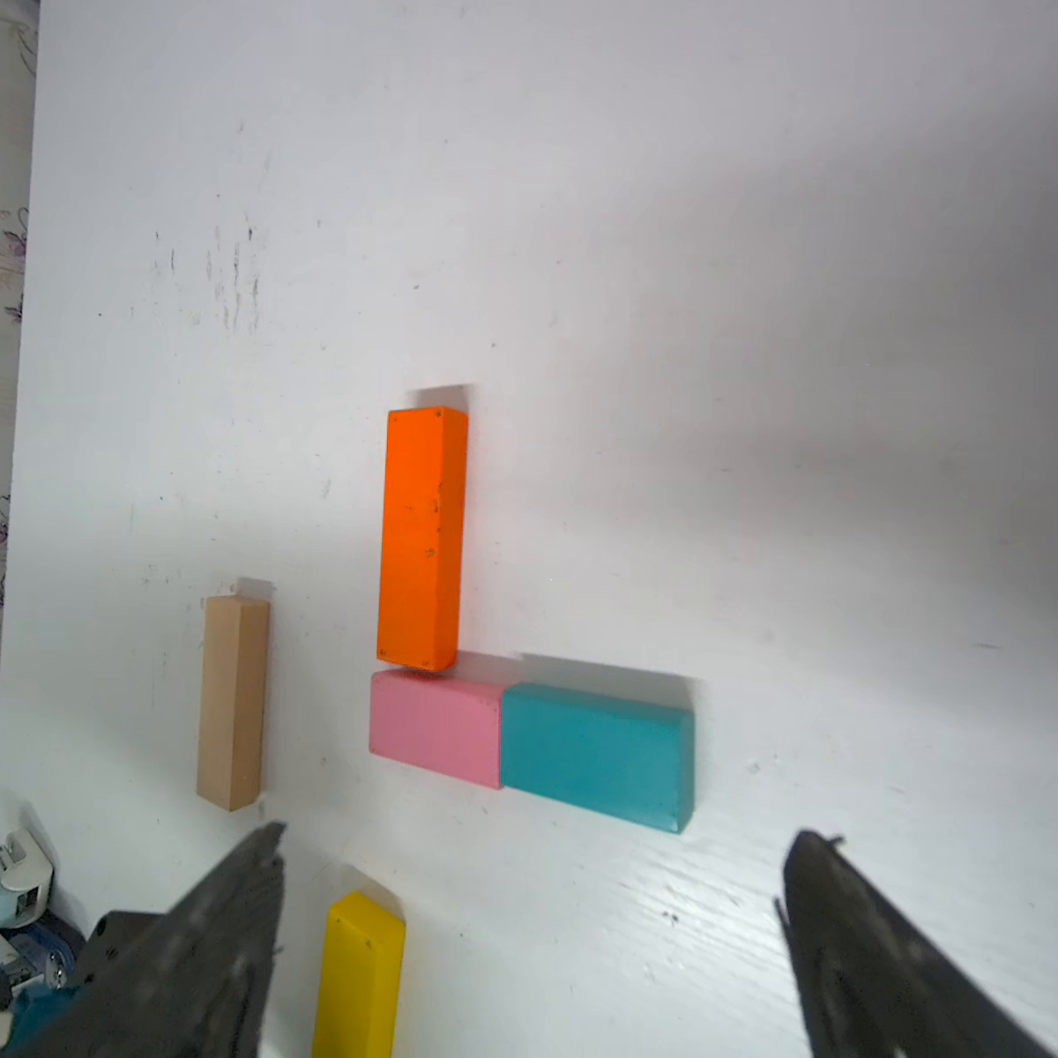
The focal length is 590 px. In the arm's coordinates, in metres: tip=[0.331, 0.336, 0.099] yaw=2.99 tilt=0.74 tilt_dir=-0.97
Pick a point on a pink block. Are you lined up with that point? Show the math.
Pink block: pixel (435, 727)
Going straight down, the gripper lands at: (682, 747)
Gap right in the image: about -0.083 m
Gap up in the image: about -0.007 m (measured in the arm's xy plane; from this camera angle, the point appears above the landing spot)
Image right, in the arm's axes = (cos(yaw), sin(yaw)) = (cos(2.99), sin(2.99)) = (-0.989, 0.151)
Image up, in the arm's axes = (-sin(yaw), cos(yaw)) = (-0.151, -0.989)
Move = gap right * image right + gap up * image up = -0.083 * (-0.989, 0.151) + (-0.007) * (-0.151, -0.989) = (0.083, -0.006) m
Goal = tip + move = (0.331, 0.336) + (0.083, -0.006) = (0.414, 0.330) m
Distance to move = sqrt(0.083^2 + (-0.006)^2) = 0.083 m
Lined up (within 0.02 m)? 0.083 >= 0.02, so no
